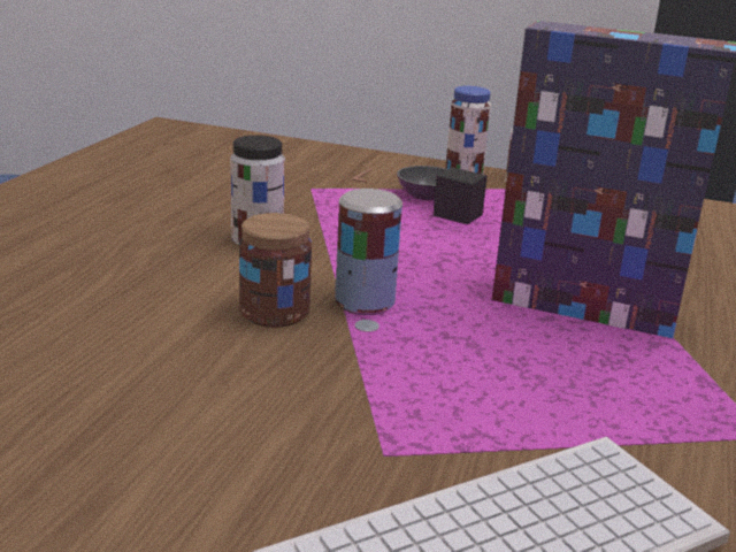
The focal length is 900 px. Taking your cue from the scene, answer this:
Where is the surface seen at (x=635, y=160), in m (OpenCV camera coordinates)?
(0.265, -0.114, 0.887)

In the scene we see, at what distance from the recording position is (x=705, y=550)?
64.3 cm

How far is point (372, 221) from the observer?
35.63 inches

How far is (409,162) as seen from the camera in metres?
1.46

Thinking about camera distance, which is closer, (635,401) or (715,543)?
(715,543)

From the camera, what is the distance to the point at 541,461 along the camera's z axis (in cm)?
71.2

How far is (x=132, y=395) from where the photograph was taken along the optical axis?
0.79 metres

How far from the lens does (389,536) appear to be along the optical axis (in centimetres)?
61.9

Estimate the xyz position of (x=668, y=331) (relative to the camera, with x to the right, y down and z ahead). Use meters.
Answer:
(0.316, 0.059, 0.941)

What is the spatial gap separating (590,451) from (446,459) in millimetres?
116

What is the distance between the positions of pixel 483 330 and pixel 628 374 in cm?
15.3

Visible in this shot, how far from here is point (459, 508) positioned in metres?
0.66

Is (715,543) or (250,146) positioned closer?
(715,543)

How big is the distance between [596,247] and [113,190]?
27.07 inches

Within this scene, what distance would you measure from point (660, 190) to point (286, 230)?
373mm

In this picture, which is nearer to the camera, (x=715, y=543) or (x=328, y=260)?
(x=715, y=543)

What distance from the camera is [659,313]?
937 millimetres

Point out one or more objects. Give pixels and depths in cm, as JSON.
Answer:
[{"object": "can", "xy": [367, 251], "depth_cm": 91.9}, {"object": "bowl", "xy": [420, 177], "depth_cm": 133.4}, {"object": "jar", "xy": [468, 129], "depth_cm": 134.9}]
